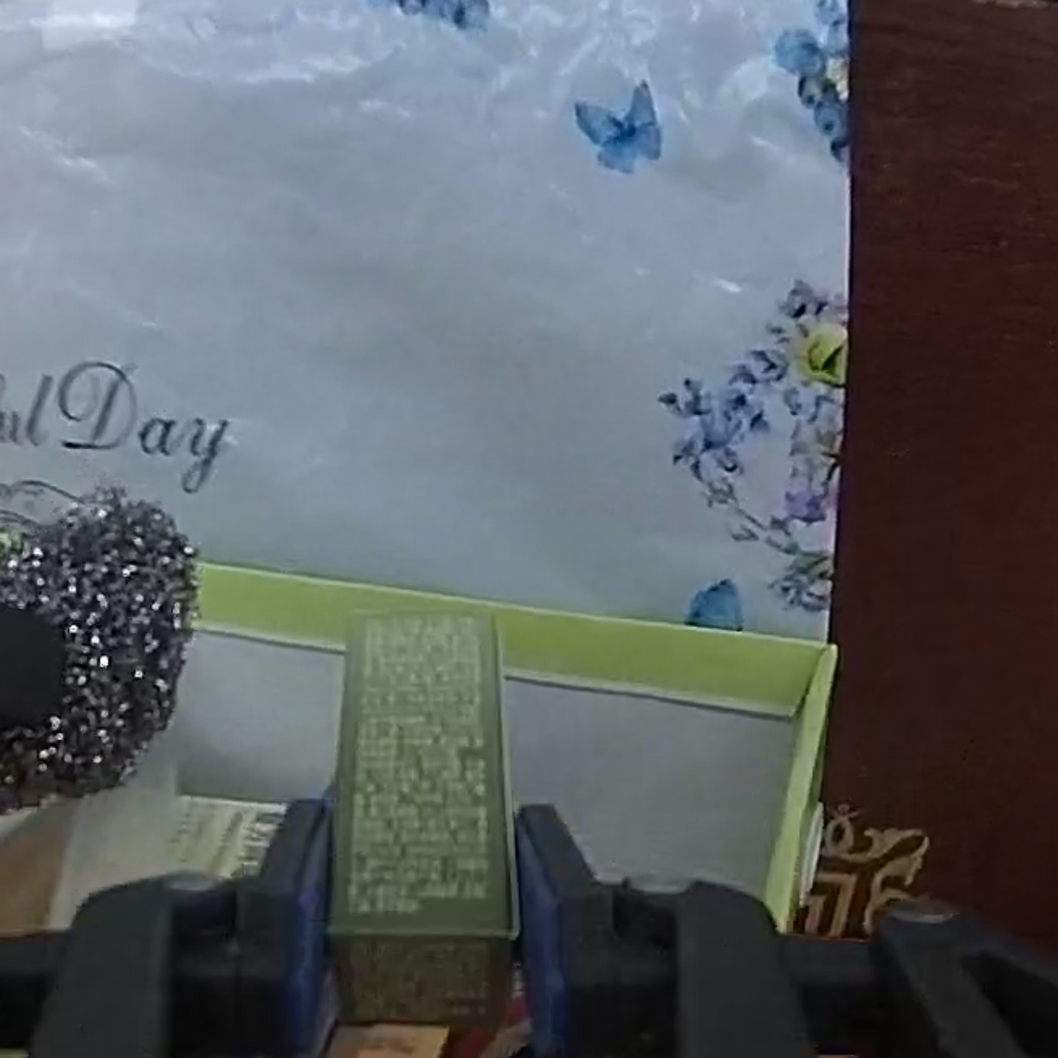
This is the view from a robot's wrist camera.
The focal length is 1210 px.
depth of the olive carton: 131 mm
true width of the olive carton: 20 mm
